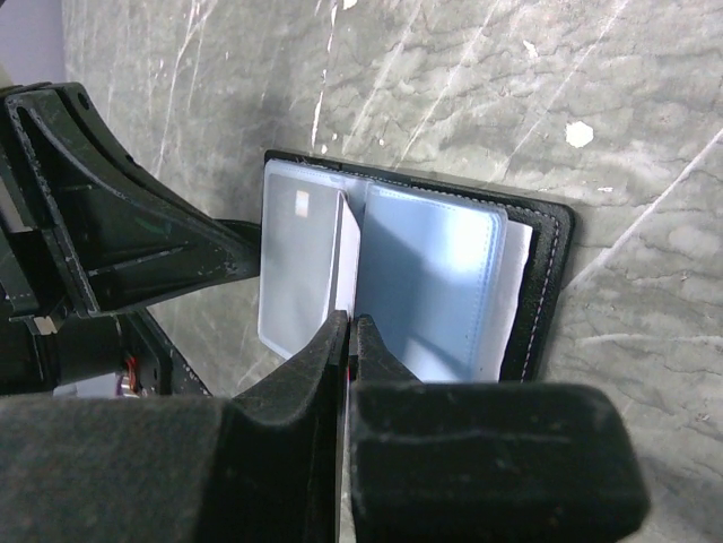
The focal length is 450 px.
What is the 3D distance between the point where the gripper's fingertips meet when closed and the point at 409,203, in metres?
0.043

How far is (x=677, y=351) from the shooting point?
110 mm

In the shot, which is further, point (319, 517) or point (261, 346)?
point (261, 346)

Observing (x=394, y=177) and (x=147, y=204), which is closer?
(x=394, y=177)

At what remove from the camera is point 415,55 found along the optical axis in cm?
15.9

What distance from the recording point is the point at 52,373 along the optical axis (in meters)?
0.365

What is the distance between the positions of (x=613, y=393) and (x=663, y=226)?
0.154 ft

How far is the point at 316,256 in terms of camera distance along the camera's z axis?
194 mm

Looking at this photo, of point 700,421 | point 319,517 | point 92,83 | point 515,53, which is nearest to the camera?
point 319,517

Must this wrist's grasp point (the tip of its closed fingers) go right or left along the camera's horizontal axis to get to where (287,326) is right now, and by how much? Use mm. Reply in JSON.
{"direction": "left", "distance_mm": 37}

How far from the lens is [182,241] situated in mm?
213

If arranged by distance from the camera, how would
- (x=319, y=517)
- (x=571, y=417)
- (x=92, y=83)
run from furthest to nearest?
(x=92, y=83) > (x=319, y=517) > (x=571, y=417)

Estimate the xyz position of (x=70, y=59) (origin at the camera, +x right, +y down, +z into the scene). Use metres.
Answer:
(-0.343, -0.239, 0.503)

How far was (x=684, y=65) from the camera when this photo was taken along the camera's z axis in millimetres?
103

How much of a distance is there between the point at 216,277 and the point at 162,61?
194 mm

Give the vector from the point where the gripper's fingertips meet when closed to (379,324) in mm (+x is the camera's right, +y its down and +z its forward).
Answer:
(7, 5, 22)

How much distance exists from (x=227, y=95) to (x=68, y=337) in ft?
0.873

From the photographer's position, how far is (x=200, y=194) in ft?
0.975

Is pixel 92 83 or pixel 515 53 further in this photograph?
pixel 92 83

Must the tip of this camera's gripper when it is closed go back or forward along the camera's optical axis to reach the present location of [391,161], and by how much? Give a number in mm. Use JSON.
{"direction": "forward", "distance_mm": 22}

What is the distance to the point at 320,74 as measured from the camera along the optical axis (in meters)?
0.197

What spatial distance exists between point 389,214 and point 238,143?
135 millimetres

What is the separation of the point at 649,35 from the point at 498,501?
0.402 ft

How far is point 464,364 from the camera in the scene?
14.3cm

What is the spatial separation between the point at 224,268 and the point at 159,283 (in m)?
0.031

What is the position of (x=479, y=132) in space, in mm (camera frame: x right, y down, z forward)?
(35, -44, 143)

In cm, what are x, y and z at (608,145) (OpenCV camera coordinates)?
(6.3, -3.3, 11.7)
